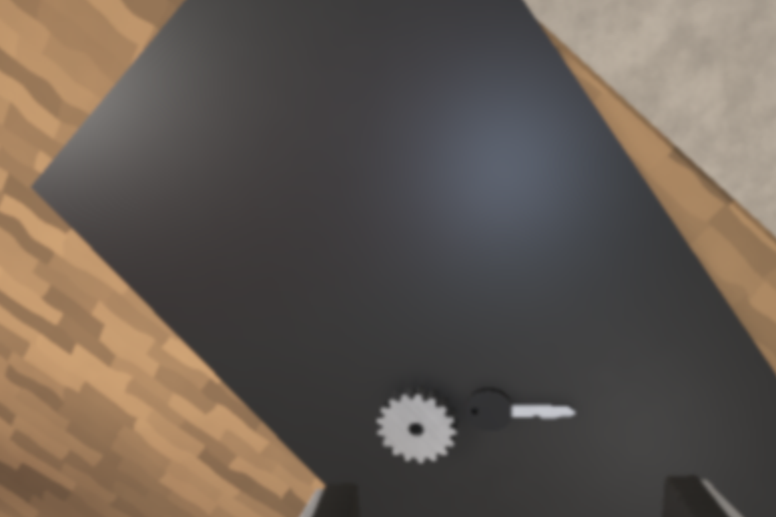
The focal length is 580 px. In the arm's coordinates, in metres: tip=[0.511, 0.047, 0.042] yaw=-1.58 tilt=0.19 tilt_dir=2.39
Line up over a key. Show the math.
Key: pixel (504, 409)
Where the gripper would land: (522, 309)
Offset right in the picture ≈ -0.008 m
Offset up in the picture ≈ -0.048 m
Picture right, in the arm's axes = (cos(yaw), sin(yaw)) = (cos(-1.58), sin(-1.58)) = (-0.009, -1.000)
Picture up, in the arm's axes = (-sin(yaw), cos(yaw)) = (1.000, -0.009)
Move = offset right * picture right + offset up * picture up = -0.008 * (-0.009, -1.000) + (-0.048) * (1.000, -0.009) = (-0.048, 0.008) m
Goal = tip + move = (0.511, 0.047) + (-0.048, 0.008) = (0.463, 0.055) m
Distance to move = sqrt((-0.048)^2 + 0.008^2) = 0.049 m
Lined up before the move (within 0.02 m)? 0.049 >= 0.02, so no
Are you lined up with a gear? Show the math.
Gear: pixel (424, 413)
Where the gripper would land: (522, 309)
Offset right in the picture ≈ -0.044 m
Offset up in the picture ≈ -0.048 m
Picture right, in the arm's axes = (cos(yaw), sin(yaw)) = (cos(-1.58), sin(-1.58)) = (-0.009, -1.000)
Picture up, in the arm's axes = (-sin(yaw), cos(yaw)) = (1.000, -0.009)
Move = offset right * picture right + offset up * picture up = -0.044 * (-0.009, -1.000) + (-0.048) * (1.000, -0.009) = (-0.048, 0.044) m
Goal = tip + move = (0.511, 0.047) + (-0.048, 0.044) = (0.463, 0.091) m
Distance to move = sqrt((-0.048)^2 + 0.044^2) = 0.065 m
Lined up (within 0.02 m)? 0.065 >= 0.02, so no
